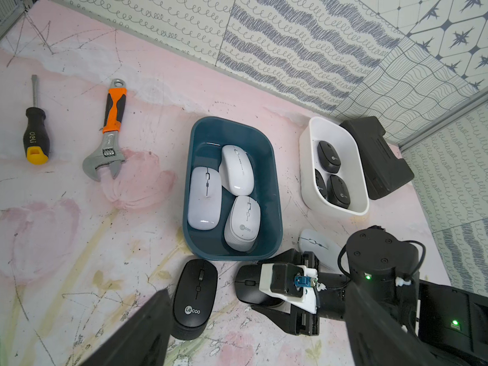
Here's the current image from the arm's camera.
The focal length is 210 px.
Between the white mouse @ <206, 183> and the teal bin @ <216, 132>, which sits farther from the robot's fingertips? the teal bin
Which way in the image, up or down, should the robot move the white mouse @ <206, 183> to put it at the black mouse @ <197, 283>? down
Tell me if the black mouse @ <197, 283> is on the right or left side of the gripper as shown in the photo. left
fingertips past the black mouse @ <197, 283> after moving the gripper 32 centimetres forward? yep
